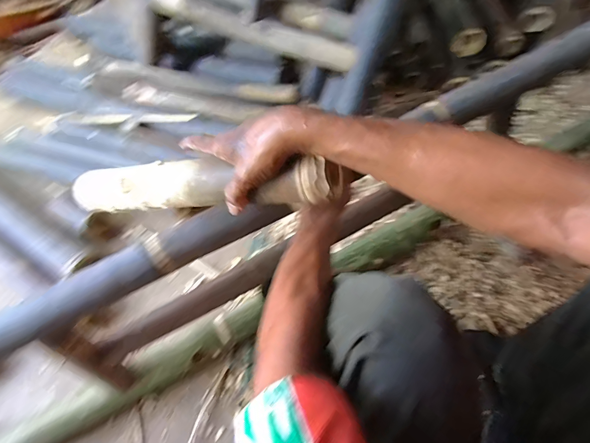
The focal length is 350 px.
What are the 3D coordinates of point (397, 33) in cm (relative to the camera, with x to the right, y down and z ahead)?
(30.2, -55.3, 102.3)

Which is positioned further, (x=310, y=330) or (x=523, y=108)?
(x=523, y=108)

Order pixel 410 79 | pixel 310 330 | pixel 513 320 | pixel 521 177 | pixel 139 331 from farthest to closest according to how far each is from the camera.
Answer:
1. pixel 410 79
2. pixel 513 320
3. pixel 139 331
4. pixel 310 330
5. pixel 521 177

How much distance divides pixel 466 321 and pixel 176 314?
561 mm

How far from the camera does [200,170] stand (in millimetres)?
421

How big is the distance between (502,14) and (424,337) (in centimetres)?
120.7

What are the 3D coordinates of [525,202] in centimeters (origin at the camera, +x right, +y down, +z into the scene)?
(17.9, -1.5, 27.0)

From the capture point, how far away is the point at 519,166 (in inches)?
10.10

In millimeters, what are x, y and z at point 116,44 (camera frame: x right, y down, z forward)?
(-559, -556, 1090)

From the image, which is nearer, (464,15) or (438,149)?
(438,149)

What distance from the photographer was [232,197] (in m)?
0.384

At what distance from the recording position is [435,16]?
1.085 m

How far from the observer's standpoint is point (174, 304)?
597 millimetres

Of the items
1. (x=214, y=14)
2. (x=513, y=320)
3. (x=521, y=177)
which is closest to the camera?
(x=521, y=177)

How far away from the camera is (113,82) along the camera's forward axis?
991 millimetres

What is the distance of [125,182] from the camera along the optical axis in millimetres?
481

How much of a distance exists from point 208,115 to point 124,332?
0.598m

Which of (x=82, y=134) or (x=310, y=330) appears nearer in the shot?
(x=310, y=330)

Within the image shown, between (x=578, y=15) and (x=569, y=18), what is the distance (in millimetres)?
29

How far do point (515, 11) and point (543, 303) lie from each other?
2.897ft

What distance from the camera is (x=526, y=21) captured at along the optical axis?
1060 millimetres

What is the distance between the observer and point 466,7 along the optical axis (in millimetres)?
1037

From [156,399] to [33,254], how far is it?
44.1cm
